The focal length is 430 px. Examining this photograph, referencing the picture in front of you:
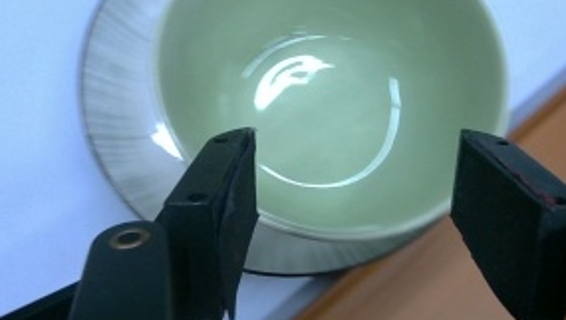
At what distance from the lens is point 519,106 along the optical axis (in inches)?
8.47

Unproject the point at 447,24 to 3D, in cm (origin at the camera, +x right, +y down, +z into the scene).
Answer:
(7.2, -5.9, 18.1)

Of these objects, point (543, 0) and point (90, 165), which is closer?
point (90, 165)

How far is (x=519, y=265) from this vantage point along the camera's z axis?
0.075 meters

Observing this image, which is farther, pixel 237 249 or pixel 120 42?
pixel 120 42

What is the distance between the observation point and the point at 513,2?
0.232 metres

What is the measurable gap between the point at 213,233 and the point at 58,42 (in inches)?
7.45

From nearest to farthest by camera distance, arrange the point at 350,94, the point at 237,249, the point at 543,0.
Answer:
1. the point at 237,249
2. the point at 350,94
3. the point at 543,0

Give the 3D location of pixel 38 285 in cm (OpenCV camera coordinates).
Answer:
(-10.1, 5.2, 18.9)

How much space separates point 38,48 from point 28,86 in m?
0.020

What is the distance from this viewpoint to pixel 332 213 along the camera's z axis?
191 millimetres

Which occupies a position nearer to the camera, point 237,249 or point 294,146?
point 237,249

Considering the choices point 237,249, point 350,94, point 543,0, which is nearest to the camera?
point 237,249

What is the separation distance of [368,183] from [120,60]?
126 millimetres

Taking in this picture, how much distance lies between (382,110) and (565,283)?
0.143 metres

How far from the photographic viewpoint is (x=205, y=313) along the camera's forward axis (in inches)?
3.09

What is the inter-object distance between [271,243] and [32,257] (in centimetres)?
10.2

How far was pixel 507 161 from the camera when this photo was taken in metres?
0.082

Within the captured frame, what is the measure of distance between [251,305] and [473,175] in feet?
0.416

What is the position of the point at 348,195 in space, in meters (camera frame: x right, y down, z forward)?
(0.030, 0.016, 0.195)

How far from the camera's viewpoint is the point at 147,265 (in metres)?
0.064

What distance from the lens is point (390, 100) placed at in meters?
0.208

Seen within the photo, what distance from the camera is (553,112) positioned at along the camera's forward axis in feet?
0.691
